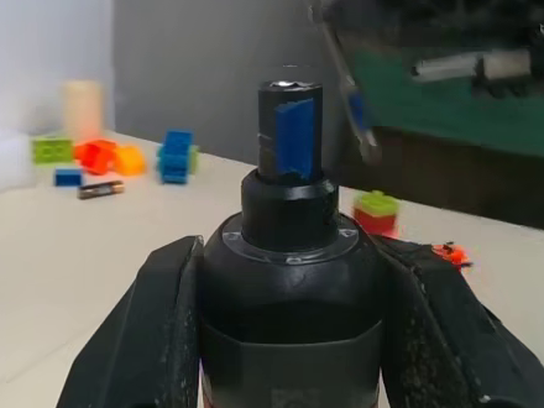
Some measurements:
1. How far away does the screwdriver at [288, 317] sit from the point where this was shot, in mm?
The camera is 76 millimeters from the screwdriver at [288, 317].
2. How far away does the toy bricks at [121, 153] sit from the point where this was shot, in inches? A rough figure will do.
Roughly 26 inches.
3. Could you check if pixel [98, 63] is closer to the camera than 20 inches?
no
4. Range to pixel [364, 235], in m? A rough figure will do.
Roughly 0.09 meters.
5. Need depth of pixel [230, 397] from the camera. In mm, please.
Roughly 85 millimeters.
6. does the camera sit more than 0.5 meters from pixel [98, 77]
yes
